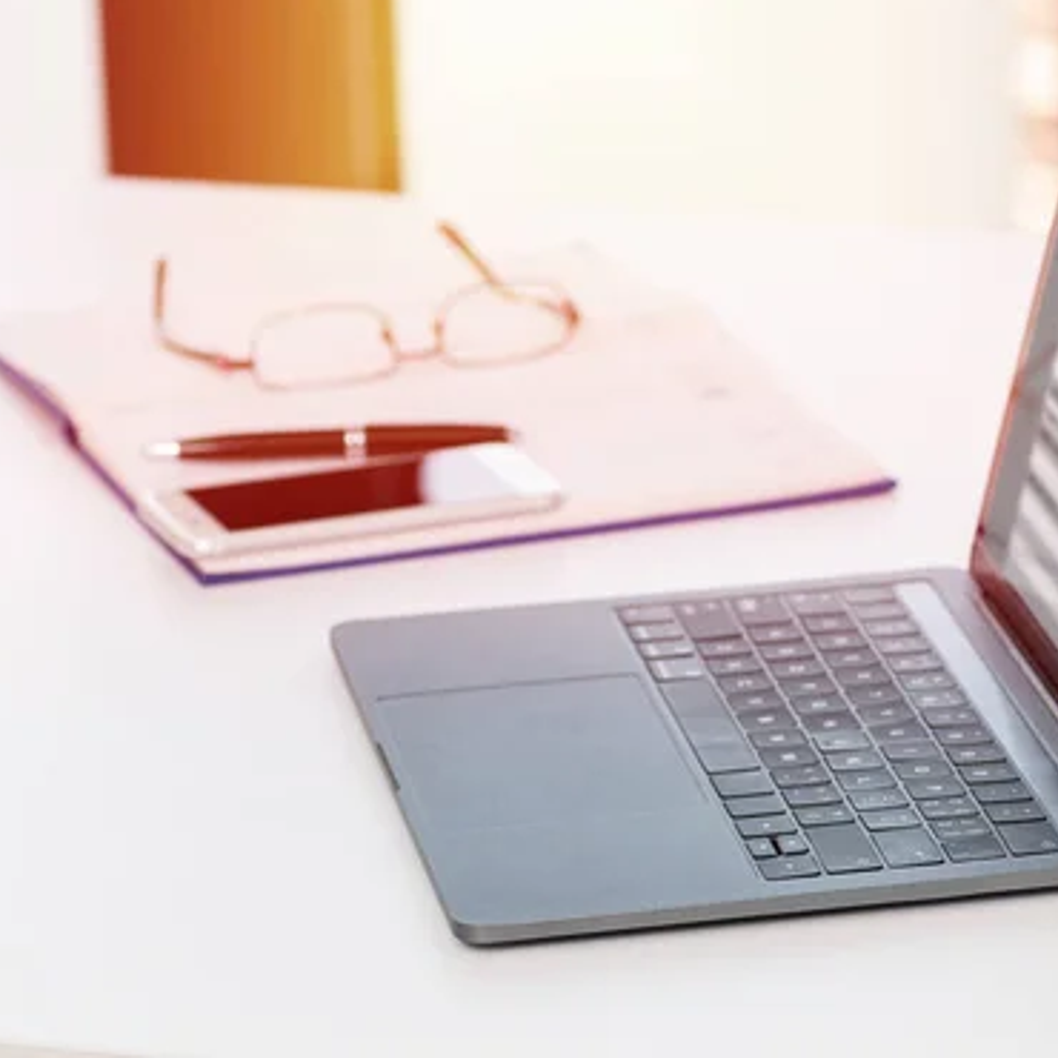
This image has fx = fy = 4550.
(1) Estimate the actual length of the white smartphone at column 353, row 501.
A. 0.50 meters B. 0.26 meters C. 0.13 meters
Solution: C. 0.13 meters
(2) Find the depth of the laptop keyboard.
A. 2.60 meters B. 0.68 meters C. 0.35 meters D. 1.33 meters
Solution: D. 1.33 meters
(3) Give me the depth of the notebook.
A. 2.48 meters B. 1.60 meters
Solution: B. 1.60 meters
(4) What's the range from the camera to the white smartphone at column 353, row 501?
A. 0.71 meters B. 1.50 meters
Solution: B. 1.50 meters
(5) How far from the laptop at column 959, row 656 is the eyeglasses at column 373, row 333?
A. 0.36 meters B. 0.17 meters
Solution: A. 0.36 meters
